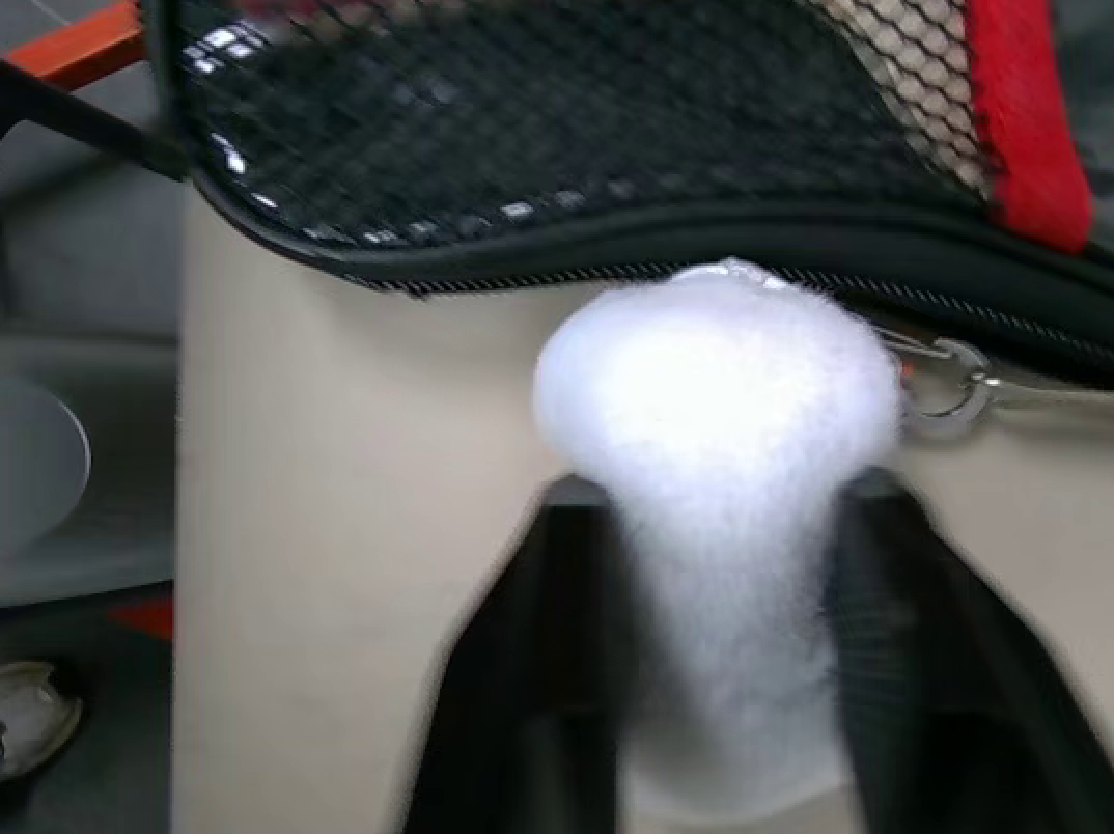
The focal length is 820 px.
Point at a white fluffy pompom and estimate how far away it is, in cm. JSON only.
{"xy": [718, 395], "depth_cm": 8.3}
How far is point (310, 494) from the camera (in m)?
0.133
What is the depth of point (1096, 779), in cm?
6.3
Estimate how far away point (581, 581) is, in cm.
7.0
